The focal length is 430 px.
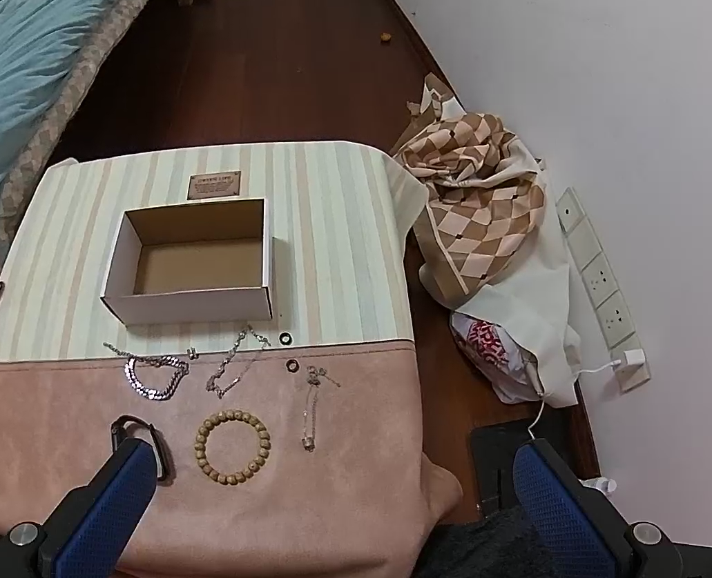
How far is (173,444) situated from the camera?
15.35 inches

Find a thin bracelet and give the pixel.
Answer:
[311, 410]

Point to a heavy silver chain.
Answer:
(156,379)

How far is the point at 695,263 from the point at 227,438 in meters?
0.712

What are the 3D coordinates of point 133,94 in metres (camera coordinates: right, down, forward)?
(-0.861, -0.789, 1.393)

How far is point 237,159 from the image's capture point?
59.8 cm

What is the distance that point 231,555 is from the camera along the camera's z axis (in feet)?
1.113

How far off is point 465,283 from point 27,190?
2.932 ft

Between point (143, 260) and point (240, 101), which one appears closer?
point (143, 260)

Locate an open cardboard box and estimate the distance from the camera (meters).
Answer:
(194, 265), 0.496 meters

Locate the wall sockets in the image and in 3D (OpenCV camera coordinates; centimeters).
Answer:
(605, 293), at (50.3, 0.1, 75.6)

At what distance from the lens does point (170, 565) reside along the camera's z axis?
330 mm

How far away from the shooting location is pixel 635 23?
1.729 feet

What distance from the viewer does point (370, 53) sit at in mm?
1620

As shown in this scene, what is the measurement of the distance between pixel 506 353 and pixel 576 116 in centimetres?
52.6

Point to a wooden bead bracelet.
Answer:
[233,448]

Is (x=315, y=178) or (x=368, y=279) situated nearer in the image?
(x=368, y=279)

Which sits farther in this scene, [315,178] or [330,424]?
[315,178]

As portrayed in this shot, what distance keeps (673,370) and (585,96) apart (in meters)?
0.559

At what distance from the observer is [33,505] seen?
325mm

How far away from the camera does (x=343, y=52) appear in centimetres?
160.9

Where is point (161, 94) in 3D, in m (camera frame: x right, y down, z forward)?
(-0.732, -0.764, 1.394)

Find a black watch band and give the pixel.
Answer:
(164, 464)
